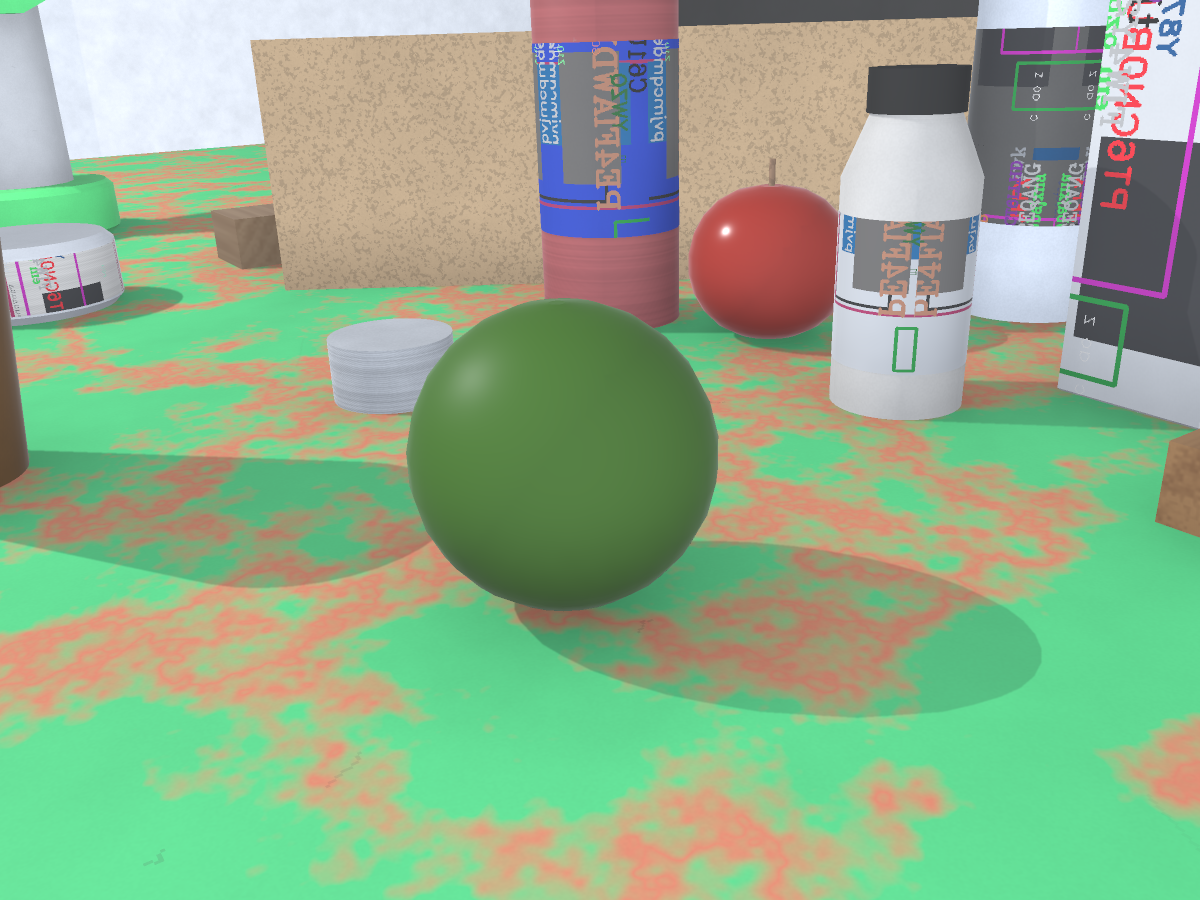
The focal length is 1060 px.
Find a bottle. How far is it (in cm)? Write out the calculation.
Pixel: (907, 247)
Endpoints: (897, 419), (919, 65)
Apparent size = √((919 - 897)² + (419 - 65)²) = 355 px
Actual size ≈ 10.6 cm
Distance from the camera = focal length · actual size / apparent size = 1060 · 10.6 / 355 = 31.7 cm
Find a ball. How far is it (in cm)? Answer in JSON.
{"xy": [562, 454], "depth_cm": 19.5}
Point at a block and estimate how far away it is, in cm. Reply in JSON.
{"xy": [247, 236], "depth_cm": 59.3}
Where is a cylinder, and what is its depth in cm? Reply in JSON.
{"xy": [385, 362], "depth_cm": 35.2}
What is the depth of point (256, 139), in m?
3.15
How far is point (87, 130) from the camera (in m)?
2.81
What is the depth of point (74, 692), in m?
0.21
